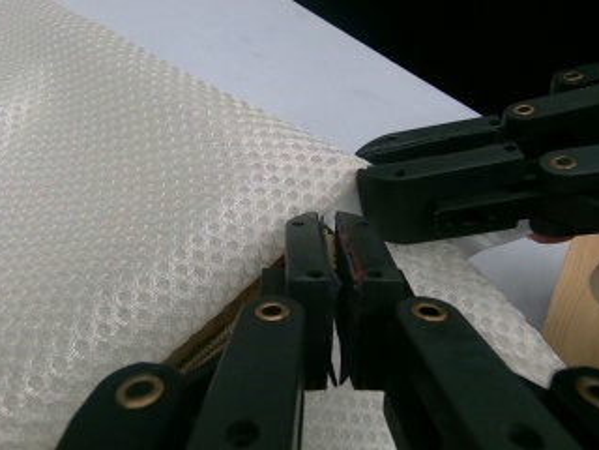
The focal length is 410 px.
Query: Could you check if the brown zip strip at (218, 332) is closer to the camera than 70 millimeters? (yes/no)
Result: No.
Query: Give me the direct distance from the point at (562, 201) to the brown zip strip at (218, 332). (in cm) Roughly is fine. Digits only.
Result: 12
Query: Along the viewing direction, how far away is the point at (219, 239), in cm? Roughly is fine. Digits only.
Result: 10
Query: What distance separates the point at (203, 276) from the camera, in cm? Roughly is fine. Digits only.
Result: 10
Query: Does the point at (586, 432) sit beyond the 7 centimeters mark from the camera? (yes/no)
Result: No.
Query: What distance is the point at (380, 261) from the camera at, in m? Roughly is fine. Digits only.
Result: 0.08
